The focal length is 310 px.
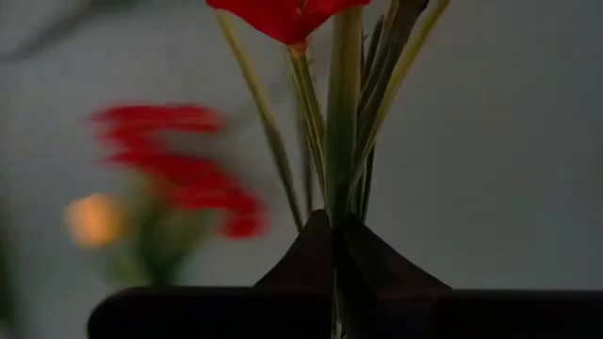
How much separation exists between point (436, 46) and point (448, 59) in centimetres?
1.1

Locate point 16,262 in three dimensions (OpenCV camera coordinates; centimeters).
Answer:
(-38.2, 12.2, 40.5)

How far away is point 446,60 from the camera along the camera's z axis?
17.5 cm

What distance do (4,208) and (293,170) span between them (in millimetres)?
449

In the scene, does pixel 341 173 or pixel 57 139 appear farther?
pixel 57 139

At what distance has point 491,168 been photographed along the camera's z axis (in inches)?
6.62

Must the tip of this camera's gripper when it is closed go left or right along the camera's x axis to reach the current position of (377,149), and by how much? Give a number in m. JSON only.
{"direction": "right", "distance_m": 0.036}

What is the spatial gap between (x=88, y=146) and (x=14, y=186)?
17.2 cm

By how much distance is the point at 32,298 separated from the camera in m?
0.390

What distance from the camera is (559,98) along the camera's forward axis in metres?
0.154

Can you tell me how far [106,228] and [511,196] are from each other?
295 mm

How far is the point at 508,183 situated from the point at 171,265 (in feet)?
0.841

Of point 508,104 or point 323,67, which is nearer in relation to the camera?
point 508,104

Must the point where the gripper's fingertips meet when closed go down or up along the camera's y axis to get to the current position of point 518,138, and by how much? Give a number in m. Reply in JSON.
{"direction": "up", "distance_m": 0.036}

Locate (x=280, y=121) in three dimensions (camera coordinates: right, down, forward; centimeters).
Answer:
(-1.7, -3.6, 22.5)

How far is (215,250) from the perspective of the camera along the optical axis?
257mm

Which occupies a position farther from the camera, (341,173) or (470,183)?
(470,183)

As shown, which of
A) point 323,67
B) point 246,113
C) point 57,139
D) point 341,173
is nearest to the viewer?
point 341,173

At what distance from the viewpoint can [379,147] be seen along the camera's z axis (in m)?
0.194

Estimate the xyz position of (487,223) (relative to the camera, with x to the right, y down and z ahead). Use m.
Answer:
(0.103, 0.029, 0.170)

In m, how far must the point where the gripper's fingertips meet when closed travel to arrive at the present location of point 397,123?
0.104

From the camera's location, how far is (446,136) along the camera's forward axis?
17.7 cm

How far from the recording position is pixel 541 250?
0.160 meters

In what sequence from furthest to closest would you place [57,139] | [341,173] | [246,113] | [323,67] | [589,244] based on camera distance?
[57,139]
[246,113]
[323,67]
[589,244]
[341,173]

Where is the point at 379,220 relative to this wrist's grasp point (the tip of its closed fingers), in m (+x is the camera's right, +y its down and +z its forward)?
(0.038, 0.013, 0.087)

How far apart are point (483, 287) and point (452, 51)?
0.445 feet

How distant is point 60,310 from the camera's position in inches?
14.33
